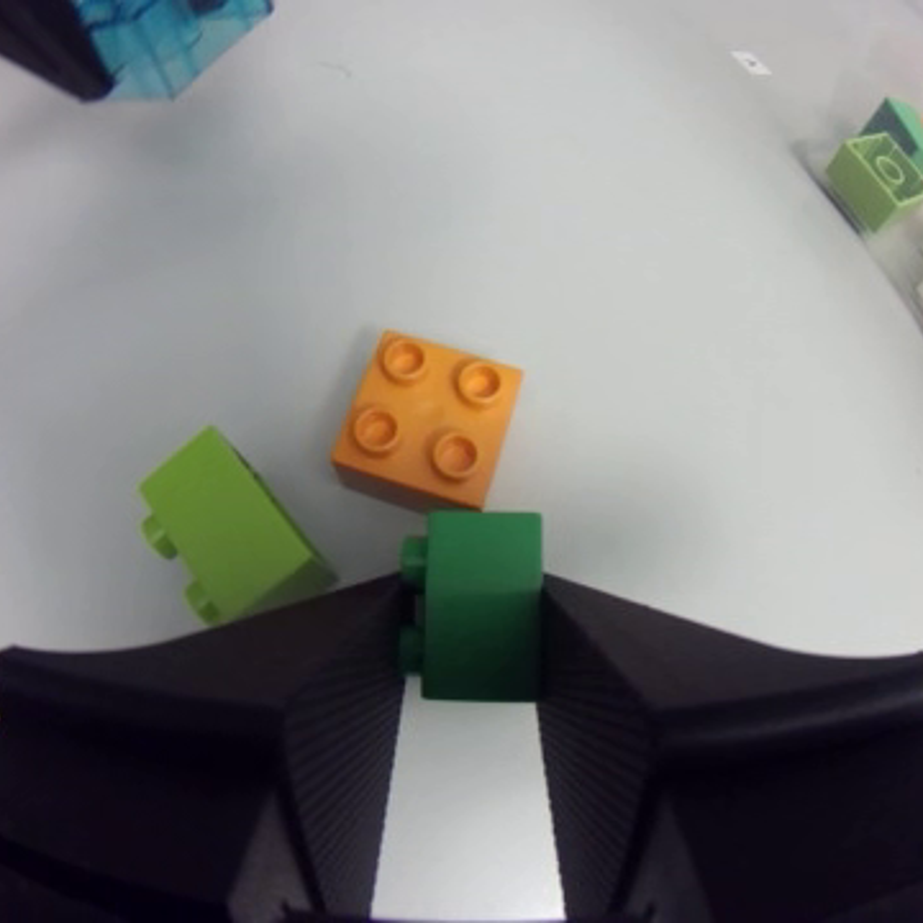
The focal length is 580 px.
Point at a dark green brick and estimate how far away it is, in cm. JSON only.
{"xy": [478, 603], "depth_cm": 9.0}
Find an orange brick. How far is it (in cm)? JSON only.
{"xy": [426, 419], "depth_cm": 11.6}
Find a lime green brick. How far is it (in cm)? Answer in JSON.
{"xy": [234, 521], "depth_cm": 9.3}
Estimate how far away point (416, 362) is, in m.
0.120
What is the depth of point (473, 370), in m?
0.118
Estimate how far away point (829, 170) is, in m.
0.175
